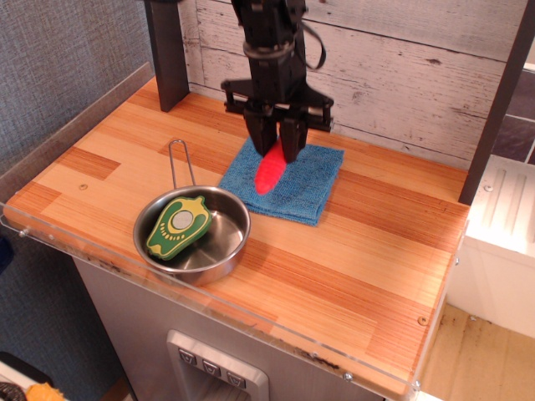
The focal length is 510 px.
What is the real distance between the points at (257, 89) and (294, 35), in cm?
5.1
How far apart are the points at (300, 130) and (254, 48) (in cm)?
8.0
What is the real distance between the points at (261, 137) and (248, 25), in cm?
10.5
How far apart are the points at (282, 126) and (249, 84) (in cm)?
4.8
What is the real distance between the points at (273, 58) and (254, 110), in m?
0.063
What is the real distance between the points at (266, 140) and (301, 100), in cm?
6.4
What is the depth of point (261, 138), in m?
0.451
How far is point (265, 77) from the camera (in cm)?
40.3
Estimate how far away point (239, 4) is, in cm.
37.8
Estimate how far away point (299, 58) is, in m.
0.418
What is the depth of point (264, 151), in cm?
46.4
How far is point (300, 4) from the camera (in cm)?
38.2
